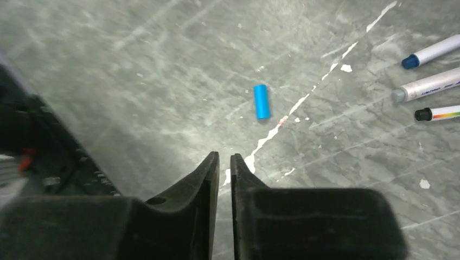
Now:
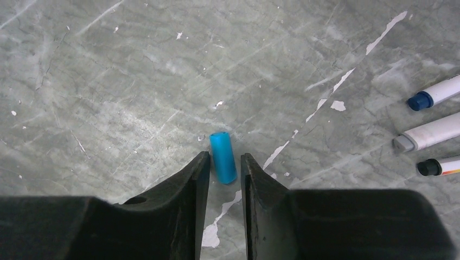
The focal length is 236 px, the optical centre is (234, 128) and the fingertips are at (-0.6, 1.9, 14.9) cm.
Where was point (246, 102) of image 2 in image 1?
[280, 66]
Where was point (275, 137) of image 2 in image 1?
[299, 91]
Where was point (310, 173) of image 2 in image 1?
[325, 118]
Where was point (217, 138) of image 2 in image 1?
[258, 88]
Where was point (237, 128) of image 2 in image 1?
[272, 84]
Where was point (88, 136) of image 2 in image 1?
[177, 89]
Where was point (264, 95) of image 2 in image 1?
[292, 61]
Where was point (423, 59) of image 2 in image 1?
[413, 33]
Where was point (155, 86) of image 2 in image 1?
[222, 57]
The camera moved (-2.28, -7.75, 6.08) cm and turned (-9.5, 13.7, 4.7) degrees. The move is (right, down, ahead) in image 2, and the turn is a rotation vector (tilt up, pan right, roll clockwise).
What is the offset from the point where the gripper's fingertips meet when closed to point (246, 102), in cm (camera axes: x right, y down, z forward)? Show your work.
In image 1: (280, 66)
Lens distortion: small
Without the rotation = (280, 66) rotated by (9.5, -13.7, -4.7) degrees = (217, 22)
Parallax in y = 22 - 102 = -80 px
Pixels from centre = 22 - 128 = -106 px
Depth = (focal length * move down - pixels from centre * move ahead) / parallax = (236 * (-7.75) - (-106) * 6.08) / (-80) = (-1829 - (-644.48)) / (-80) = -1184.52 / (-80) = 14.8 cm
Right of the camera = (x - centre x) * depth / focal length = (246 - 234) * 14.8 / 236 = 0.8 cm
Down from the camera = (y - centre y) * depth / focal length = (102 - 128) * 14.8 / 236 = -1.6 cm
Offset = (right, down, depth) - fingertips = (0.8, -1.6, 14.8) - (-0.6, 1.9, 14.9) = (1.4, -3.5, -0.1) cm
Between the fingers? no
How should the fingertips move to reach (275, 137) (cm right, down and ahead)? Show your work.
In image 1: (299, 91)
Lens distortion: small
Without the rotation = (299, 91) rotated by (9.5, -13.7, -4.7) degrees = (238, 48)
Parallax in y = 48 - 137 = -89 px
Pixels from centre = 48 - 128 = -80 px
Depth = (focal length * move down - pixels from centre * move ahead) / parallax = (236 * (-7.75) - (-80) * 6.08) / (-89) = (-1829 - (-486.4)) / (-89) = -1342.6 / (-89) = 15.1 cm
Right of the camera = (x - centre x) * depth / focal length = (275 - 234) * 15.1 / 236 = 2.6 cm
Down from the camera = (y - centre y) * depth / focal length = (137 - 128) * 15.1 / 236 = 0.6 cm
Offset = (right, down, depth) - fingertips = (2.6, 0.6, 15.1) - (-0.6, 1.9, 14.9) = (3.2, -1.3, 0.2) cm
Between the fingers? maybe
